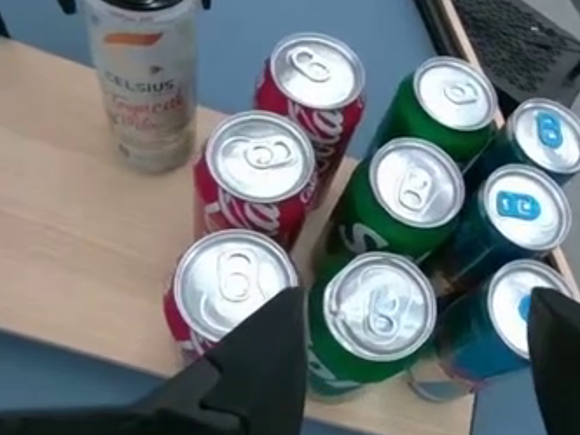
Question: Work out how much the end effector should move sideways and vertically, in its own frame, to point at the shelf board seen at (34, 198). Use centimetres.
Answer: Left by 23.0 cm, down by 6.0 cm

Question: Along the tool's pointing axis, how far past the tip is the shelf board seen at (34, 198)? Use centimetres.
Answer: Approximately 25.0 cm

